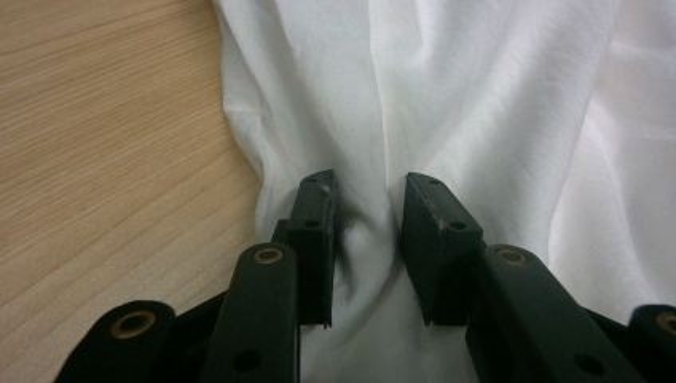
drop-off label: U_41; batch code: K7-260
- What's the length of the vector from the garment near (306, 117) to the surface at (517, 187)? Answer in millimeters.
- About 75 millimetres
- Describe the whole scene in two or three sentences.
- A rumpled piece of white fabric lies on a surface with a light wood grain, covering the middle and right of the view. Two black gripper jaws reach in from the bottom, open on either side of a fold in the fabric.
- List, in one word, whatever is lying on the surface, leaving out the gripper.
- Fabric
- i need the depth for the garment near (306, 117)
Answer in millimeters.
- About 113 millimetres
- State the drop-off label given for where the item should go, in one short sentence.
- The drop-off label is U_41.
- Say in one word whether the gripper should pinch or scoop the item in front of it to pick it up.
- Pinch
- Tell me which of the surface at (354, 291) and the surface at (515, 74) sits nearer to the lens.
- The surface at (354, 291)
